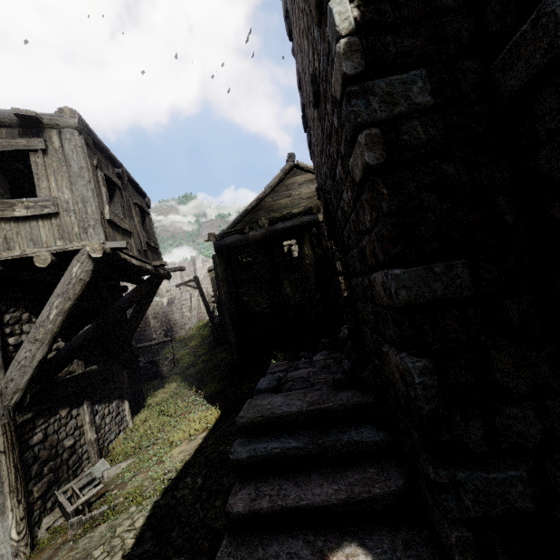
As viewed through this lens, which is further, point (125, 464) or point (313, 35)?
point (125, 464)

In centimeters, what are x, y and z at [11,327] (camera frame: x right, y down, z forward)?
(-546, 97, 588)

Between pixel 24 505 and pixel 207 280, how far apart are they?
31.6 m

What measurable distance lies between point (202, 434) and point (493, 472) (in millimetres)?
6855

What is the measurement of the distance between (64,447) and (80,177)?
5.96 m

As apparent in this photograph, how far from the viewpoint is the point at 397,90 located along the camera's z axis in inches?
98.7

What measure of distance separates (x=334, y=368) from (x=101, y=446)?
6802 mm

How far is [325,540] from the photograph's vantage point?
3.23 meters

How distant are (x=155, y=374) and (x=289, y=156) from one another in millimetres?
14020

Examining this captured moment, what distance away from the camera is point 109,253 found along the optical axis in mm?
5808

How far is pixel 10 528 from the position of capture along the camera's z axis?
4888mm

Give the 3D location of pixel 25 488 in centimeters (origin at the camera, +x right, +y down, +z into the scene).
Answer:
(-459, 378, 526)

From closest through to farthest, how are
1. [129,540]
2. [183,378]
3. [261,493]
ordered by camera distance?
[261,493] < [129,540] < [183,378]

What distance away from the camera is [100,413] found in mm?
8289

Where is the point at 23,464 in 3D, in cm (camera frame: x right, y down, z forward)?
(-476, 342, 538)

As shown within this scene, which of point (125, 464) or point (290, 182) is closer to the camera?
point (125, 464)

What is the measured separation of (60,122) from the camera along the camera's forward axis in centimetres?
576

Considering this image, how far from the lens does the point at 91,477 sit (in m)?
6.81

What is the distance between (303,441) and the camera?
412 centimetres

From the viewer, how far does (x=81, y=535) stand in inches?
202

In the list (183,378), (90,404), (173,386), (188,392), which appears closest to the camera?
(90,404)

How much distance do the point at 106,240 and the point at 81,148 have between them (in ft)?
6.16

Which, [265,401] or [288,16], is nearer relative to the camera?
[265,401]
